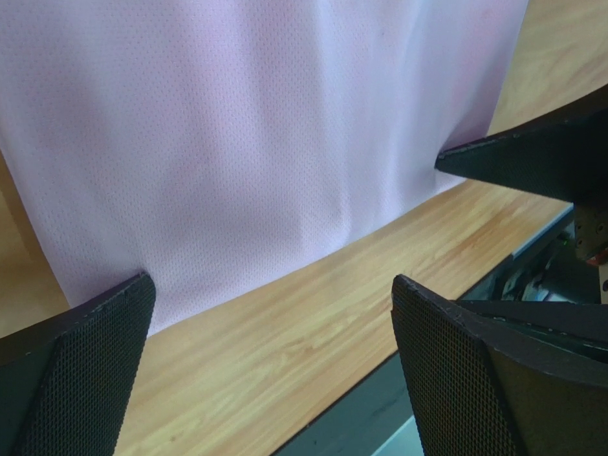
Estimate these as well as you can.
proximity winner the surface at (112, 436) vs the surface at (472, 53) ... The surface at (112, 436)
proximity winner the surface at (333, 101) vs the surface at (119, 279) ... The surface at (119, 279)
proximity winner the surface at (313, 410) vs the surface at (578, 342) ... The surface at (578, 342)
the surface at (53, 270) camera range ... 12.2 cm
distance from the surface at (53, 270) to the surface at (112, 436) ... 5.2 cm
